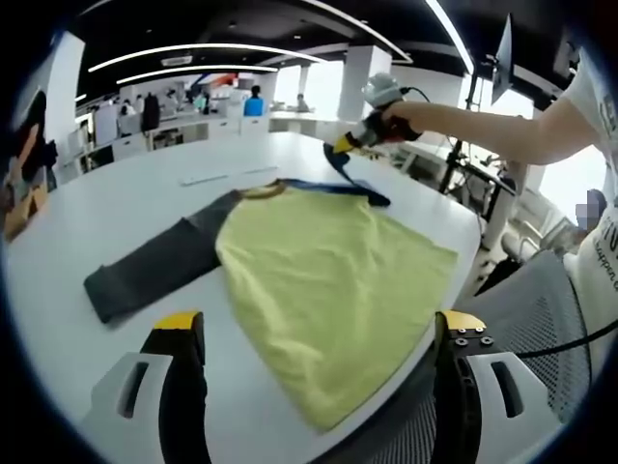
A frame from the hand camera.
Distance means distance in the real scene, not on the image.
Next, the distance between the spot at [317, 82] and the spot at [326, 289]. It's about 618 centimetres.
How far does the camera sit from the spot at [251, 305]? Depth: 21 centimetres.
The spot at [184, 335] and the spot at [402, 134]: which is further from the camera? The spot at [402, 134] is further.
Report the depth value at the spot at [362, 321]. I'd say 21 centimetres.
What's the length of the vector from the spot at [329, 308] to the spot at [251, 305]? Roughly 9 centimetres in a straight line.
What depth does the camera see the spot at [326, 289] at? It's about 25 centimetres away.
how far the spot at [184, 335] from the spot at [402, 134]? It's about 40 centimetres.
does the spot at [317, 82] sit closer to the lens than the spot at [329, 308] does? Nope
